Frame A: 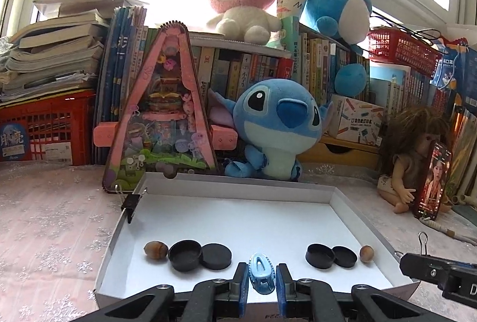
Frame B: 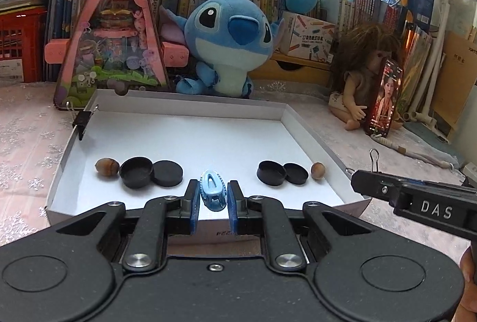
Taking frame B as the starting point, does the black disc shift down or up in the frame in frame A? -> Down.
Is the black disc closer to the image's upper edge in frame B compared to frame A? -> Yes.
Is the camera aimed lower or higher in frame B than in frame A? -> Lower.
